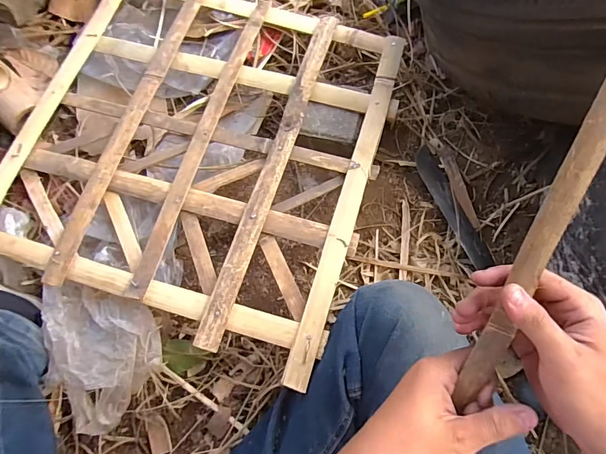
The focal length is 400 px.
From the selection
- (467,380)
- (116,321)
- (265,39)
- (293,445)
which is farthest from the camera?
(265,39)

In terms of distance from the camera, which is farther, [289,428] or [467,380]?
[289,428]

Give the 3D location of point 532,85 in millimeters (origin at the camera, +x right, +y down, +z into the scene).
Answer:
(248, -153, 403)

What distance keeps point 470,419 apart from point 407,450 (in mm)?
48

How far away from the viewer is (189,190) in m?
0.575

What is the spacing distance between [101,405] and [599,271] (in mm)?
614

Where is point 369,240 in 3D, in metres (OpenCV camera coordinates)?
(0.101, 0.019, 0.589)

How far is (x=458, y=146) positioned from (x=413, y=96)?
0.114 m

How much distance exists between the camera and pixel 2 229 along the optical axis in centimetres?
61.5

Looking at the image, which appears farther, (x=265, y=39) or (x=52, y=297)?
(x=265, y=39)

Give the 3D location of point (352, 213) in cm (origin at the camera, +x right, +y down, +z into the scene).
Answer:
(6.8, -1.8, 52.6)

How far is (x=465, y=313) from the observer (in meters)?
0.270

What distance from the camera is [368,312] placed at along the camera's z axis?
441 millimetres

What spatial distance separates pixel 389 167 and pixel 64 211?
0.497m

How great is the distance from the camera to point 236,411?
0.566m

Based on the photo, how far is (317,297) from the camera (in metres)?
0.493

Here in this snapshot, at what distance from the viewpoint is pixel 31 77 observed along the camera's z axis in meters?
0.754

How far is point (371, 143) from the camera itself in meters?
0.554

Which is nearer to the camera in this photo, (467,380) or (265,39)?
(467,380)

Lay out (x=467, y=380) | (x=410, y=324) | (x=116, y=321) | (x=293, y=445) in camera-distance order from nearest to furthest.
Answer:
(x=467, y=380) < (x=410, y=324) < (x=293, y=445) < (x=116, y=321)

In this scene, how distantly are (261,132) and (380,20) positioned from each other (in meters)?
0.298

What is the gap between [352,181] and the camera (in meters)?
0.539

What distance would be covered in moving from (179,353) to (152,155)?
29.6 centimetres
